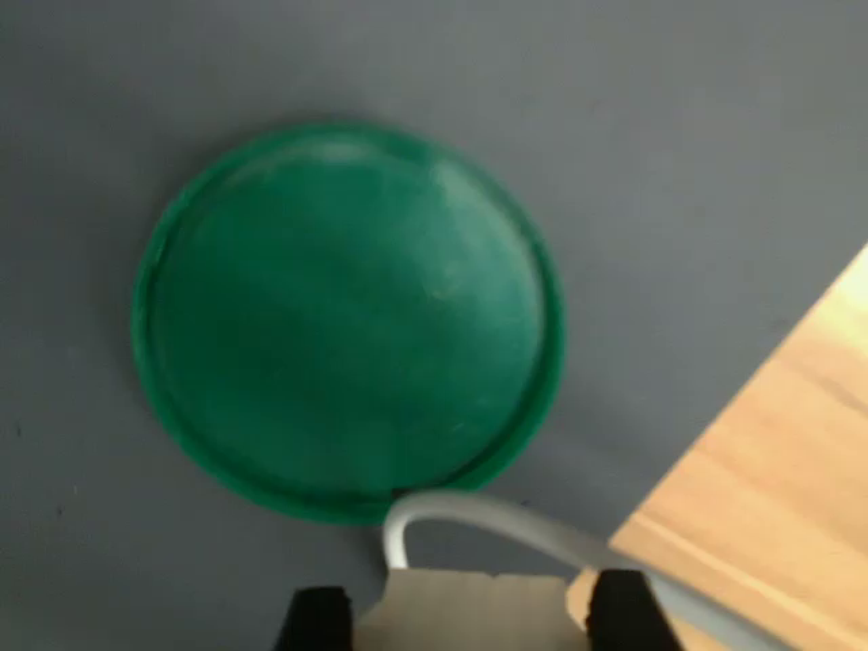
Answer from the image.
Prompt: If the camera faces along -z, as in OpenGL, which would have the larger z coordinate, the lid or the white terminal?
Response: the white terminal

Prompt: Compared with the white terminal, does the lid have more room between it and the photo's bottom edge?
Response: yes

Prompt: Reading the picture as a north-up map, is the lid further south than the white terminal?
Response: no

